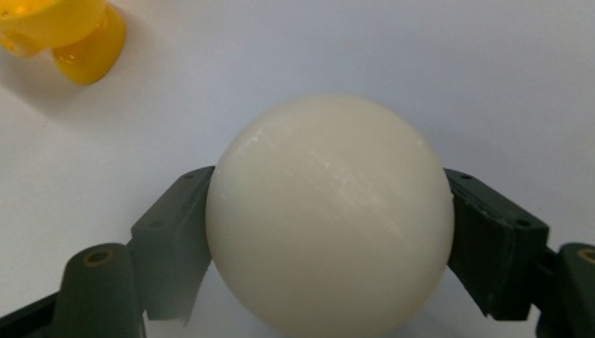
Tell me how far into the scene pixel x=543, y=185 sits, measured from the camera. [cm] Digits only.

13.7

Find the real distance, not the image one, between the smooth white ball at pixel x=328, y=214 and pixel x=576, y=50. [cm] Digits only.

17.0

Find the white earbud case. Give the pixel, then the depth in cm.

not in the image

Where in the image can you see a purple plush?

not in view

